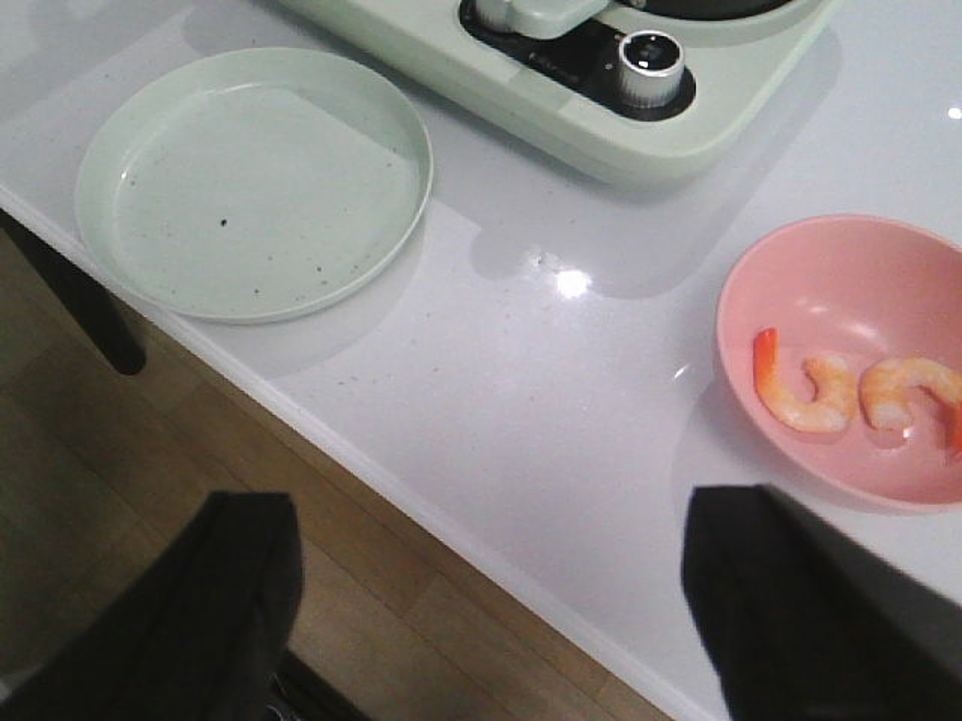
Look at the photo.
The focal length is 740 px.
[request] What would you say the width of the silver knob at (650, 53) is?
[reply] 3.0 centimetres
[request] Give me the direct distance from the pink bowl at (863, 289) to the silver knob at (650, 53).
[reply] 14.8 centimetres
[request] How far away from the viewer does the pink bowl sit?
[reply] 34.6 centimetres
